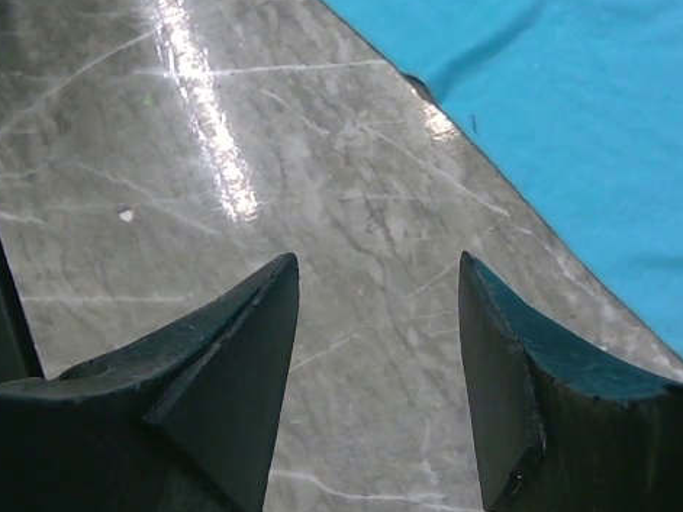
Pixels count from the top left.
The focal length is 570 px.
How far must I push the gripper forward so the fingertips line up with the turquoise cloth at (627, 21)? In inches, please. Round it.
8 in
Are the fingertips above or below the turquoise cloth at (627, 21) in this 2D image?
below
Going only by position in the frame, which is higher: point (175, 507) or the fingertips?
the fingertips
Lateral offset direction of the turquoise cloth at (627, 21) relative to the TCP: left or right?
right
